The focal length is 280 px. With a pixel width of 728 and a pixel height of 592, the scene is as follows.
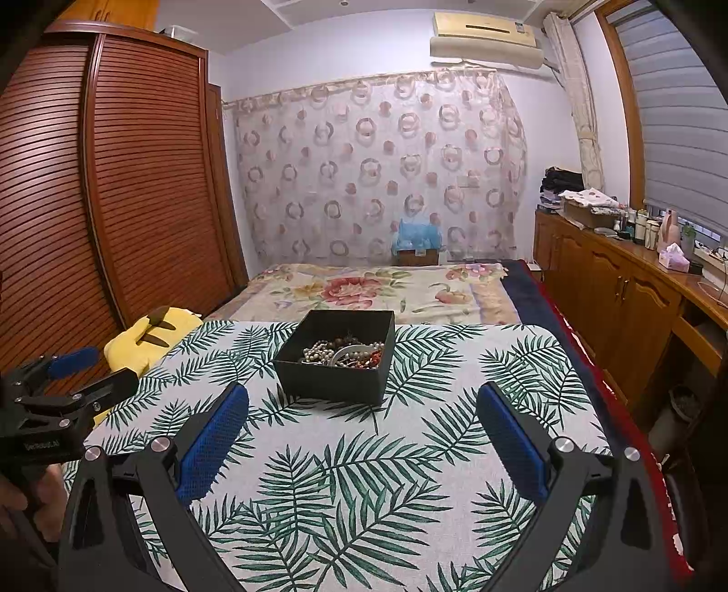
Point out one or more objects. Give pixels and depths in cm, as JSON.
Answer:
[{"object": "black open box", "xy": [335, 376], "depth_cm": 30.1}, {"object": "yellow plush toy", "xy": [146, 339], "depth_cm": 62.7}, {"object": "leaf-print tablecloth", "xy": [364, 456], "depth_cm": 25.2}]

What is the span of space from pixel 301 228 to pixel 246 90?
1.40 metres

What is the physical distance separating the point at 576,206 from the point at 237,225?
2.55 metres

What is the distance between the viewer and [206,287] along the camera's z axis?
3.981ft

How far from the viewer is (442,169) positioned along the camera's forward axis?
1.86 m

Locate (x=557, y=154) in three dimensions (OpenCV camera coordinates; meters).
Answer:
(1.527, -1.203, 1.553)

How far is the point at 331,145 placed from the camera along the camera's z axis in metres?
1.89

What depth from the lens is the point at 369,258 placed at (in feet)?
7.41

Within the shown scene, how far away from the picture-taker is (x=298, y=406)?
1.059 ft

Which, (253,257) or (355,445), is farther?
(253,257)

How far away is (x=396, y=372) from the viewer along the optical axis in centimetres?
36.1

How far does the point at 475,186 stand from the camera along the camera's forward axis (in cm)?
184.9

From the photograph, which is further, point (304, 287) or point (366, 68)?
point (366, 68)

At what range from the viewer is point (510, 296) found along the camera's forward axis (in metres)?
1.10

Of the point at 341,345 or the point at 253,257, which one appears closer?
the point at 341,345

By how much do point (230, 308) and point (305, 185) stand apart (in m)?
1.36

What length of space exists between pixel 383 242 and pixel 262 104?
62.57 inches

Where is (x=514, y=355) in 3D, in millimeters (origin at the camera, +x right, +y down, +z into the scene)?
(216, 68, 352)
